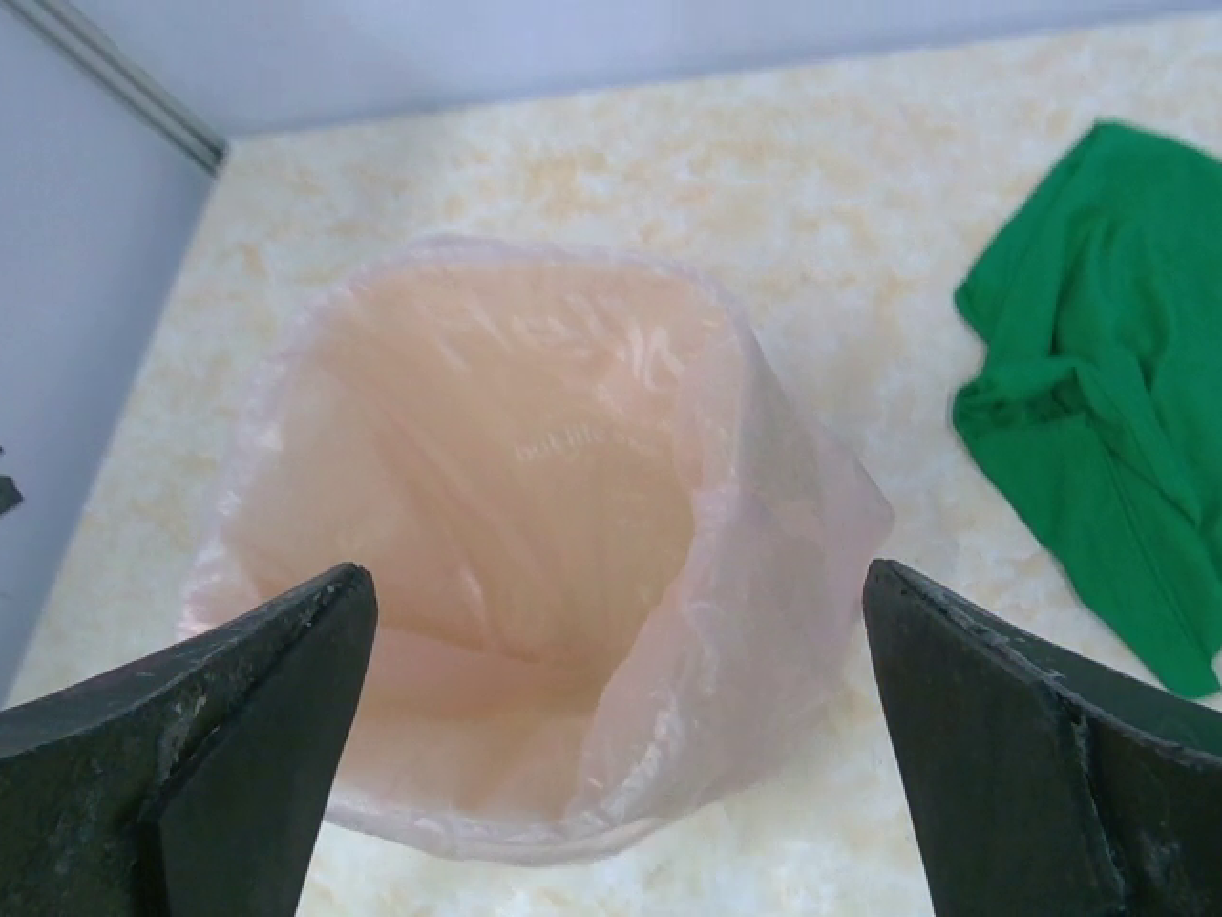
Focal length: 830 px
- Planning a pinch grasp on the bag: how wide is it, in millimeters? Roughly is fine.
- 256 mm
- Need depth of the bag from the camera. In millimeters, please. Roughly is fine.
- 449 mm
- camera to the green cloth distance pls
In millimeters, please. Roughly is fine.
- 457 mm
